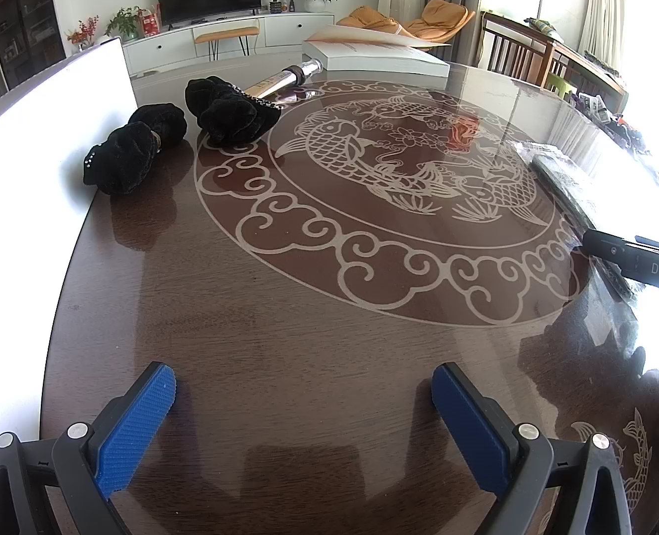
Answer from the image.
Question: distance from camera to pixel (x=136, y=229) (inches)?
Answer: 6 in

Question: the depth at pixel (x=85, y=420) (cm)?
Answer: 9 cm

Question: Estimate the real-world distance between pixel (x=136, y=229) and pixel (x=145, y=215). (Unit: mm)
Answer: 13 mm

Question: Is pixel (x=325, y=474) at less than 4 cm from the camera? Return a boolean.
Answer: false

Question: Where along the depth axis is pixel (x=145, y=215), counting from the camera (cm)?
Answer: 17 cm

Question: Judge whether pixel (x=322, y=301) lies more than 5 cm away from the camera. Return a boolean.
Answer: true

